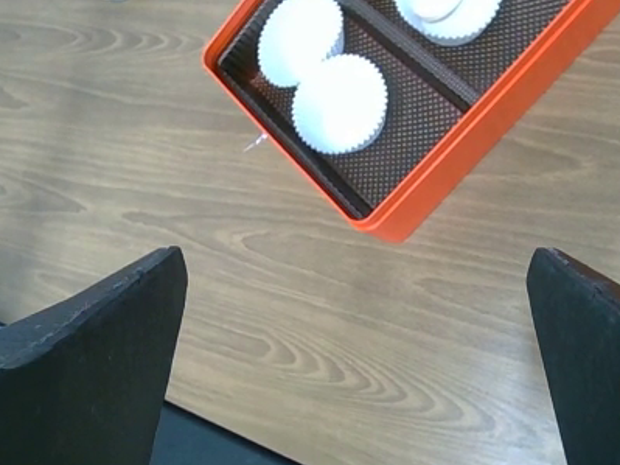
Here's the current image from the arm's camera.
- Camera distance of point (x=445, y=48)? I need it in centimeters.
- 41.6 centimetres
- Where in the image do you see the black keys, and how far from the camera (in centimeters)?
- No black keys in view, so I can't say.
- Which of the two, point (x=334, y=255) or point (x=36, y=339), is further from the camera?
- point (x=334, y=255)
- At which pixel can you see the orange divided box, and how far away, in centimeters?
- (x=547, y=56), 35.6 centimetres
